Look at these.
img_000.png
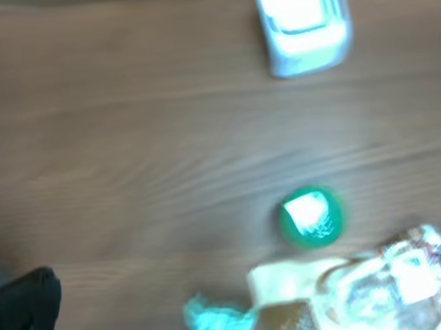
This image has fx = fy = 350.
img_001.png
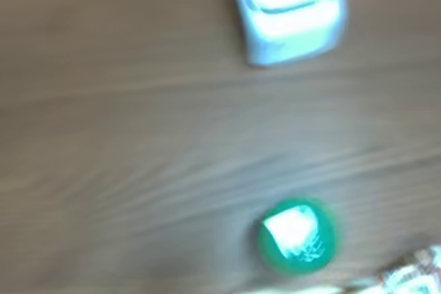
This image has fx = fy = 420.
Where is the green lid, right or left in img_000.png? right
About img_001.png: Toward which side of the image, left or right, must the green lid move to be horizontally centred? left
